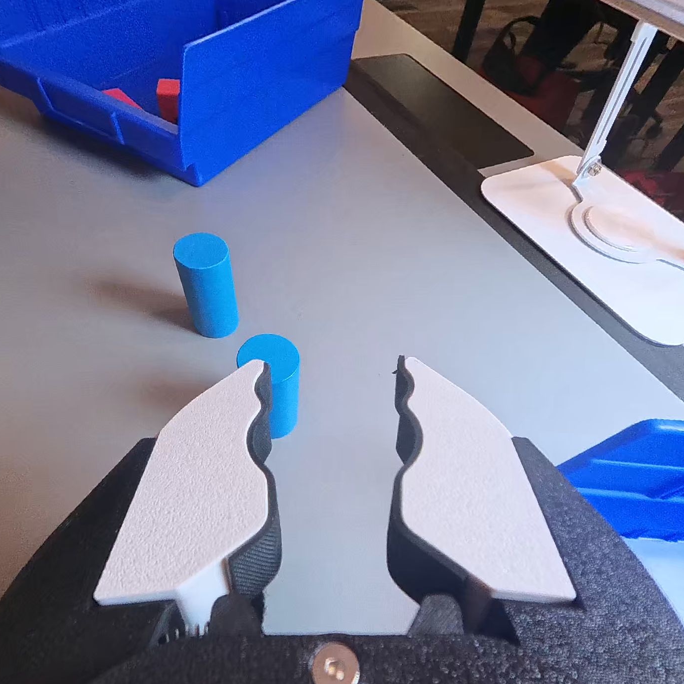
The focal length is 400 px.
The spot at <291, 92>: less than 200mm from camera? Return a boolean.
False

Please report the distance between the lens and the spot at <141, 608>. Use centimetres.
5.5cm

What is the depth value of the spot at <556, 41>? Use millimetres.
1802mm

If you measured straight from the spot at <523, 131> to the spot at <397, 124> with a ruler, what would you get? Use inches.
5.9in

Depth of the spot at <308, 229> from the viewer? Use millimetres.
346mm

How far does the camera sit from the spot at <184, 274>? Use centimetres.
22.5cm

